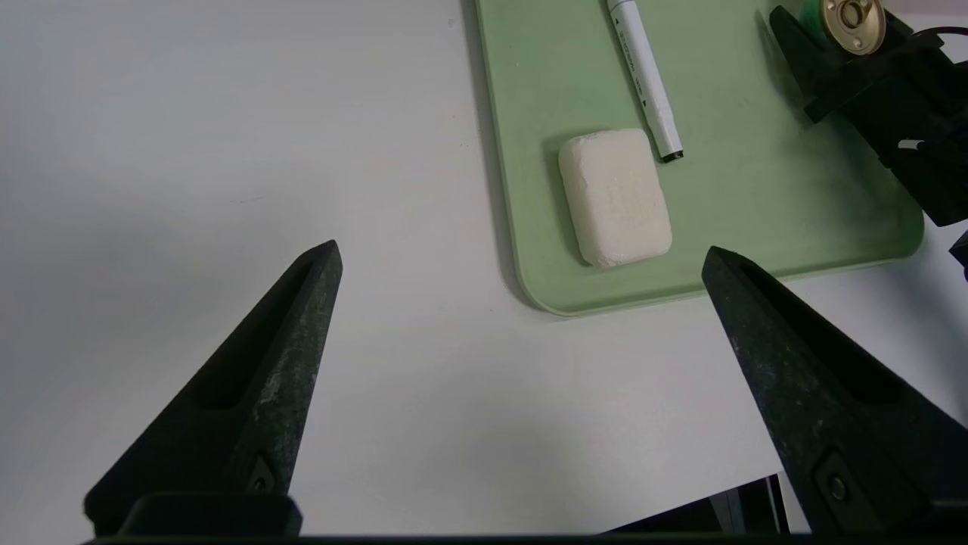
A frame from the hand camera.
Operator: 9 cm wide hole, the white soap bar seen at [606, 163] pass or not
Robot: yes
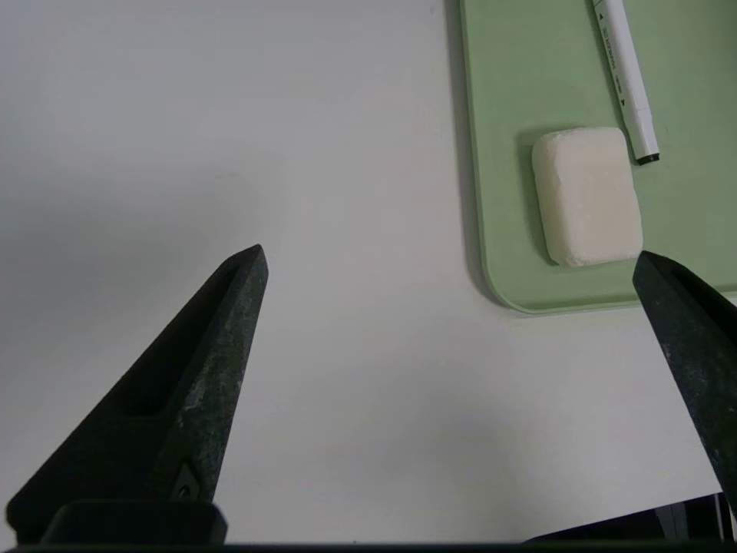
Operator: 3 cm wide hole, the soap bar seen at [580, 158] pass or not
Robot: no
